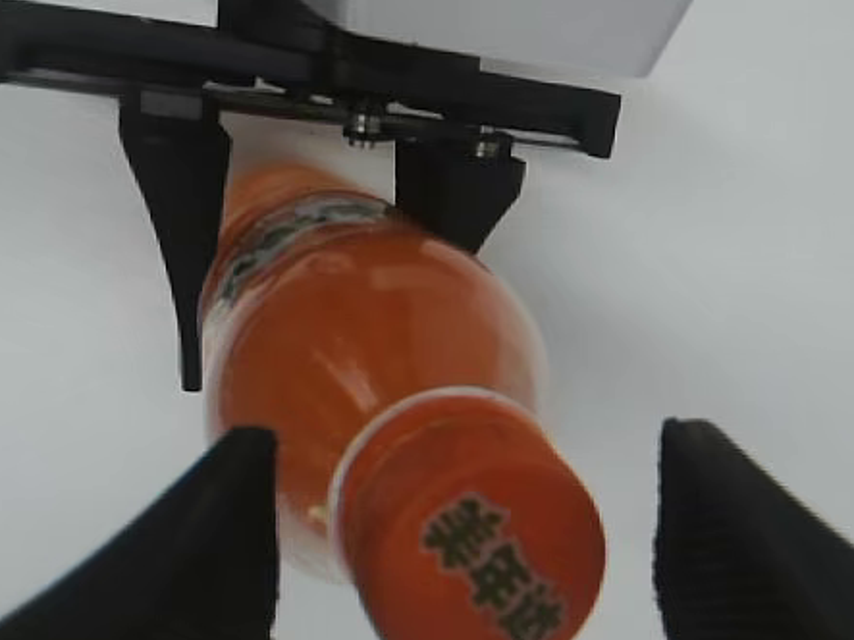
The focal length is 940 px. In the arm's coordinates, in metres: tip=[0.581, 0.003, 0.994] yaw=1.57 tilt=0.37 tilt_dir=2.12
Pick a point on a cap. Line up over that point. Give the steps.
Cap: at (484, 565)
Spot straight below the gripper: (475, 499)
Offset right in the picture ≈ -0.004 m
Offset up in the picture ≈ 0.000 m
Picture right, in the arm's axes = (cos(yaw), sin(yaw)) = (cos(1.57), sin(1.57)) = (0.001, 1.000)
Picture up, in the arm's axes = (-sin(yaw), cos(yaw)) = (-1.000, 0.001)
Move = offset right × picture right + offset up × picture up = -0.004 × (0.001, 1.000) + 0.000 × (-1.000, 0.001) = (0.000, -0.004) m
Target = tip + move = (0.581, 0.003) + (0.000, -0.004) = (0.581, -0.001) m
Length of the move = √(0.000² + (-0.004)²) = 0.004 m
Lined up before the move (within 0.02 m)? 0.004 < 0.02, so yes
